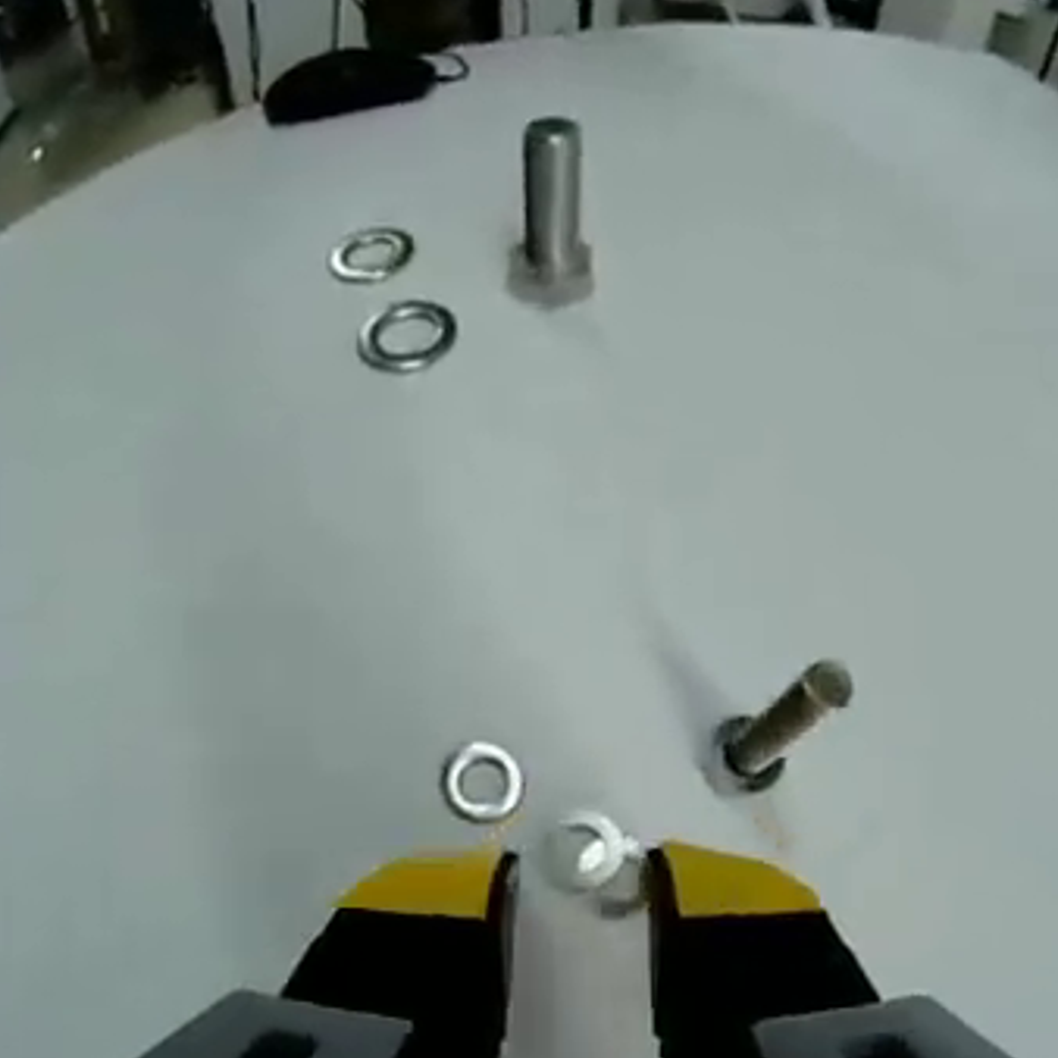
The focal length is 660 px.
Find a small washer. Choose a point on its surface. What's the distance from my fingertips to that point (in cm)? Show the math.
Where the fingertips would meet: at (614, 823), depth ~ 12.8 cm
Small washer: at (483, 809), depth ~ 14.5 cm
Ahead = object depth - fingertip depth = 14.5 - 12.8 = 1.7 cm
Right of the fingertips ~ -2.9 cm
Down from the fingertips ~ 0.4 cm
Straight-line distance = sqrt(ahead**2 + right**2 + down**2) = sqrt(1.7**2 + (-2.9)**2 + 0.4**2) = 3.4 cm
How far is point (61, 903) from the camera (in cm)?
12.4
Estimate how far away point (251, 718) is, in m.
0.154
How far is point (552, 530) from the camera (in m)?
0.183
